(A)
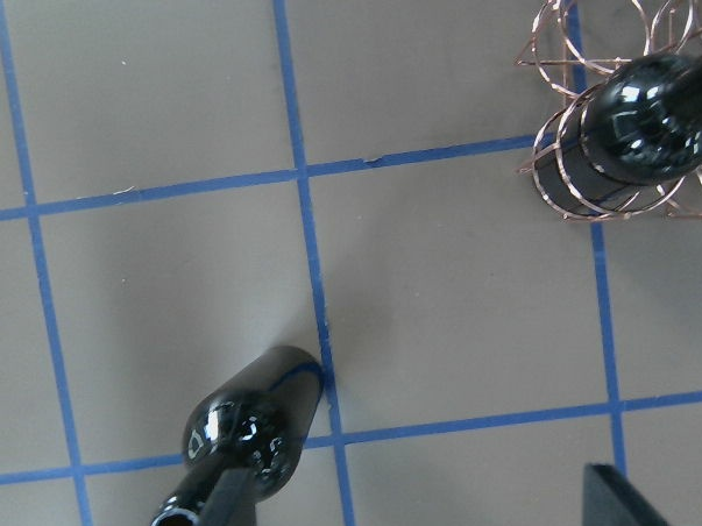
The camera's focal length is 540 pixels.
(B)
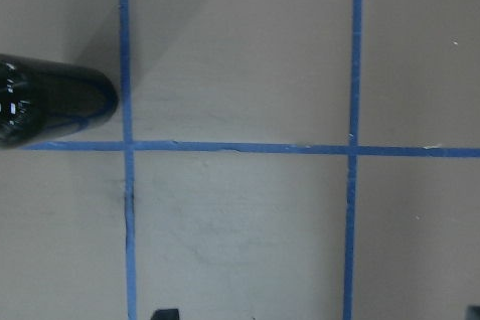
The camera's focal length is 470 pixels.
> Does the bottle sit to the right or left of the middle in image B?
Left.
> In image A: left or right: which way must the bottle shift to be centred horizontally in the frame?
Left.
